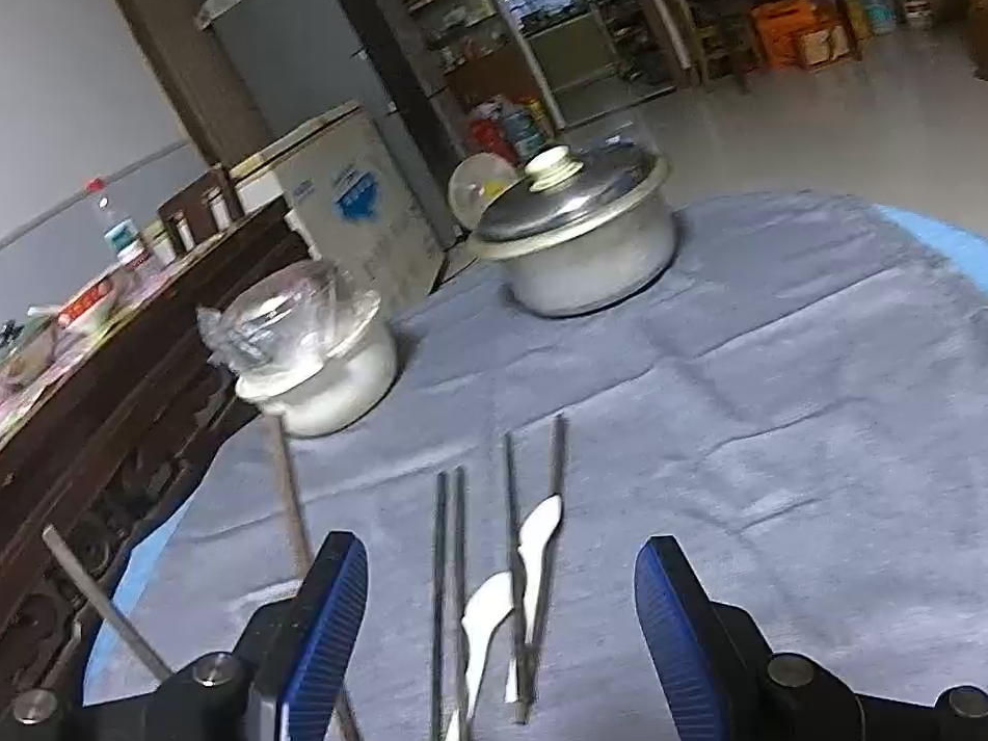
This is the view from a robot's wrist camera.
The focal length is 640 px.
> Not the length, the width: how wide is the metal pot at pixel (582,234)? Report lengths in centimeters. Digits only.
19.4
